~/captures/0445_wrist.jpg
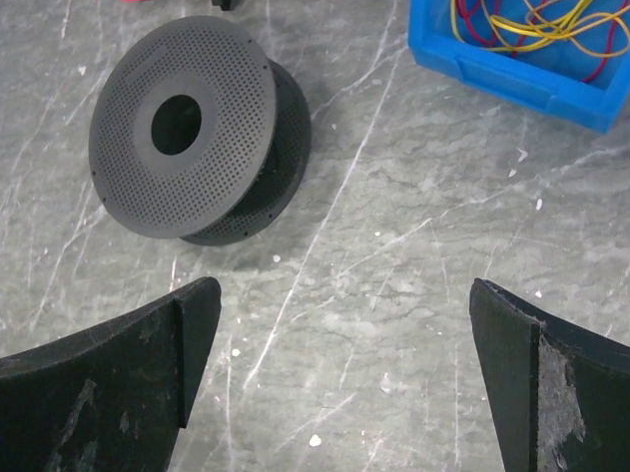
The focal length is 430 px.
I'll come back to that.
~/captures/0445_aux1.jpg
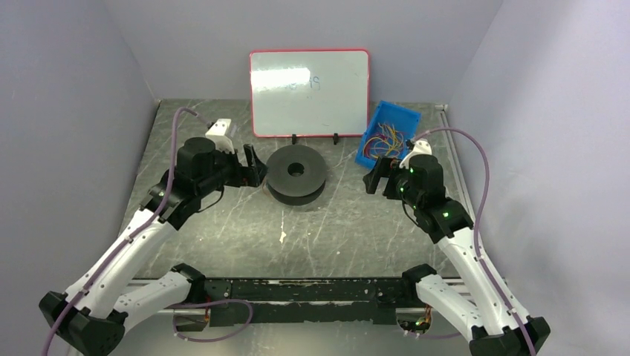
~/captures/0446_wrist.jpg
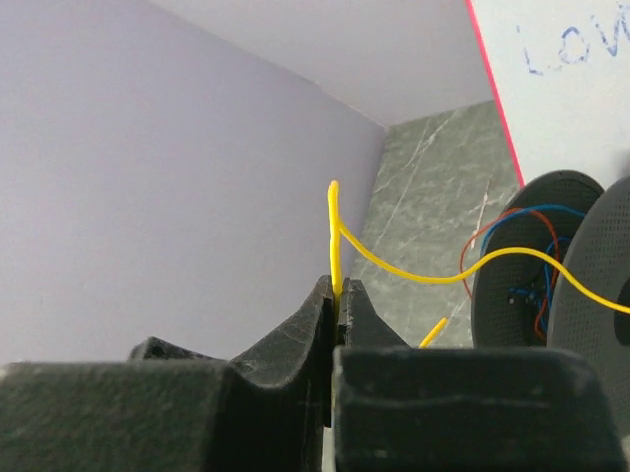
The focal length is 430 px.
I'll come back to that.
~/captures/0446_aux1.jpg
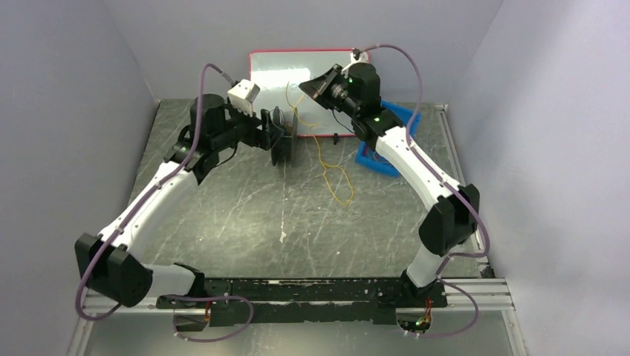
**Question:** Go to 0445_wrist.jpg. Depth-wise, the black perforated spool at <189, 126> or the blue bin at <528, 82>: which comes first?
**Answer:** blue bin

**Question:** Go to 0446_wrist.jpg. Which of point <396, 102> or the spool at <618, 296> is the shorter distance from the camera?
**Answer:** spool at <618, 296>

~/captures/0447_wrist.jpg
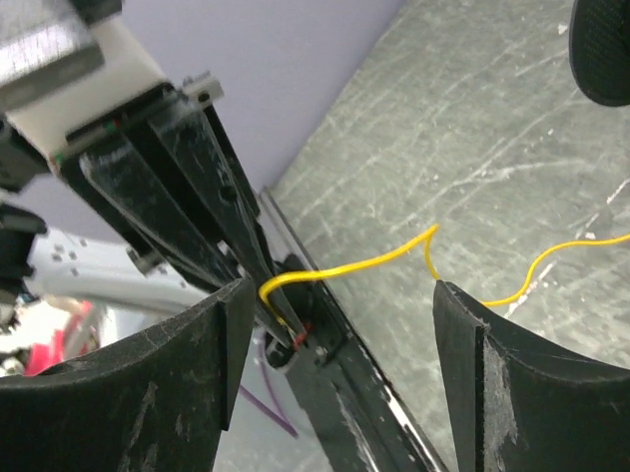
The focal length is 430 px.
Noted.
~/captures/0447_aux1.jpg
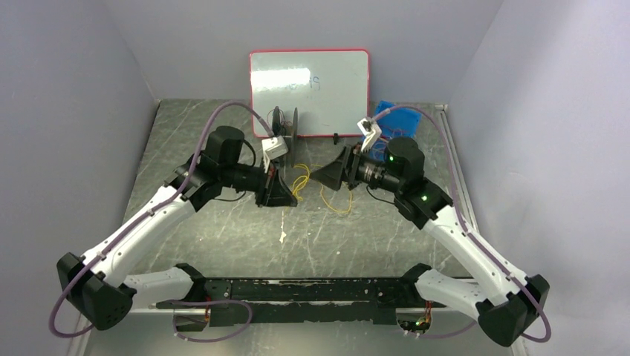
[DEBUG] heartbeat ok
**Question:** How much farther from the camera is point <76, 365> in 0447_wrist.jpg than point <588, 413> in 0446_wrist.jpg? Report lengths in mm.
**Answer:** 52

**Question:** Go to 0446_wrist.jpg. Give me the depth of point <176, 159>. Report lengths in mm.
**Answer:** 689

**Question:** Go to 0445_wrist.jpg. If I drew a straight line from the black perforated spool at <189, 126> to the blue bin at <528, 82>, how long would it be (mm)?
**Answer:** 291

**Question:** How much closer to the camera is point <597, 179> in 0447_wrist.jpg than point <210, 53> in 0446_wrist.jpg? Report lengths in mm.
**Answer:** 316

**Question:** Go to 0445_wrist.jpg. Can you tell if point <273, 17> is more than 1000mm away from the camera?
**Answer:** No

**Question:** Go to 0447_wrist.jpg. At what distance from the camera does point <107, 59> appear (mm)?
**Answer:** 178

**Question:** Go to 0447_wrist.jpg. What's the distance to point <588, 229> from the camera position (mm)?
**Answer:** 377

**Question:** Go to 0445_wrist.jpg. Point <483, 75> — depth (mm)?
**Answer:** 299

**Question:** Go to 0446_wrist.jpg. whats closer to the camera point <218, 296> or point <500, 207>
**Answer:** point <500, 207>

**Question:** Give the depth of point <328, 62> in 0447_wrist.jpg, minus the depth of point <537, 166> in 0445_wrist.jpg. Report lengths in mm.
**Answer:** 439

